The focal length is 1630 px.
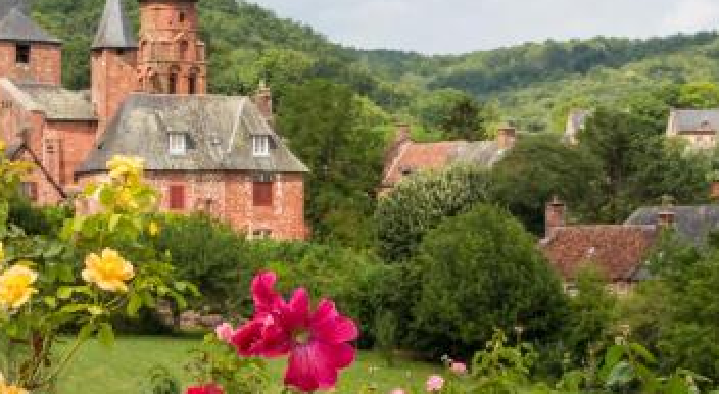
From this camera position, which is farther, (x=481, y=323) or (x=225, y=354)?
(x=481, y=323)

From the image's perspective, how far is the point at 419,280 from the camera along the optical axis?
161ft

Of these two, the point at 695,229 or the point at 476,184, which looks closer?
the point at 695,229

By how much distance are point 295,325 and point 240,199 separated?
214 feet

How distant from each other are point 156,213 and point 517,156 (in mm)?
74134

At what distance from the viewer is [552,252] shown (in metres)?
61.7

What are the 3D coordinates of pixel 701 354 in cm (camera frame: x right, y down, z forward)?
(861, 397, 4178)

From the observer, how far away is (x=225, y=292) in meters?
51.3

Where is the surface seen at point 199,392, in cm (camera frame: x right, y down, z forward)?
(-90, 110, 911)

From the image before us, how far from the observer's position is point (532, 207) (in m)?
79.0

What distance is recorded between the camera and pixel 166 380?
10.9 m

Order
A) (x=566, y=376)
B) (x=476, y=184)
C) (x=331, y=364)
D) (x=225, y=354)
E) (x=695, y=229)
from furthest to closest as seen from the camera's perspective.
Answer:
(x=476, y=184)
(x=695, y=229)
(x=225, y=354)
(x=566, y=376)
(x=331, y=364)

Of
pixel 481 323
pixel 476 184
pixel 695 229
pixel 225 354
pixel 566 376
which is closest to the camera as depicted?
pixel 566 376

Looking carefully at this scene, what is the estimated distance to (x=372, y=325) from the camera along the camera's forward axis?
50.0m

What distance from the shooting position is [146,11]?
76.6 metres

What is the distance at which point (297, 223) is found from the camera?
70361 mm

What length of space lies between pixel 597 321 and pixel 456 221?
5.49 m

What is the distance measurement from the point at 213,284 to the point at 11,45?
2987cm

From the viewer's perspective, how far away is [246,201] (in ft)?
226

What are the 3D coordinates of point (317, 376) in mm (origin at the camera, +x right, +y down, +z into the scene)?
(-93, 396, 3583)

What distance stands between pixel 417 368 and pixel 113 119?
1038 inches

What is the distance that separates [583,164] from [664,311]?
115ft

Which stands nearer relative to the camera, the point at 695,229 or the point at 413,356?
the point at 413,356
